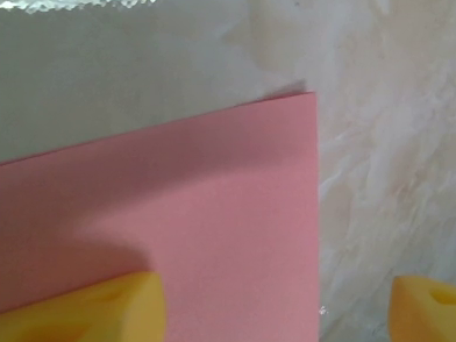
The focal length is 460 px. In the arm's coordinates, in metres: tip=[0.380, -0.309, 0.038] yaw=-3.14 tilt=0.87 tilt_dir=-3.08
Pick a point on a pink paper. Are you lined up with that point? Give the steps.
Pink paper: pixel (204, 200)
Spot straight below the gripper: (213, 256)
Offset right in the image ≈ -0.001 m
Offset up in the image ≈ 0.014 m
Image right, in the arm's axes = (cos(yaw), sin(yaw)) = (cos(-3.14), sin(-3.14)) = (-1.000, -0.002)
Image up, in the arm's axes = (-sin(yaw), cos(yaw)) = (0.002, -1.000)
Move = offset right × image right + offset up × image up = -0.001 × (-1.000, -0.002) + 0.014 × (0.002, -1.000) = (0.001, -0.014) m
New position = tip + move = (0.380, -0.309) + (0.001, -0.014) = (0.381, -0.323) m
Length of the move = √(0.001² + (-0.014)²) = 0.014 m
Lined up (within 0.02 m)? 0.014 < 0.02, so yes
